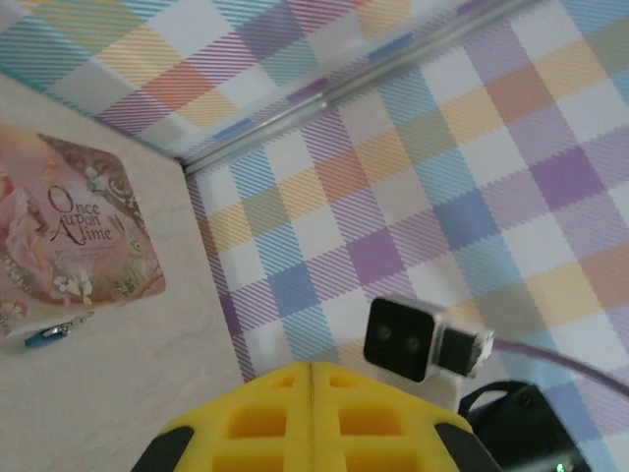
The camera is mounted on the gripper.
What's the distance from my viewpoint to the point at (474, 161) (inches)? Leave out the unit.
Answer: 27.7
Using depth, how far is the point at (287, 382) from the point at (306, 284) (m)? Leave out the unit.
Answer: 0.690
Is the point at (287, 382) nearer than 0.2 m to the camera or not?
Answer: Yes.
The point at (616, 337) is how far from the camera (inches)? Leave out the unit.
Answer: 23.9
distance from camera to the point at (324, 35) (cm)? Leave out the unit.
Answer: 64.6
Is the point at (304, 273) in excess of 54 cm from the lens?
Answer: Yes.
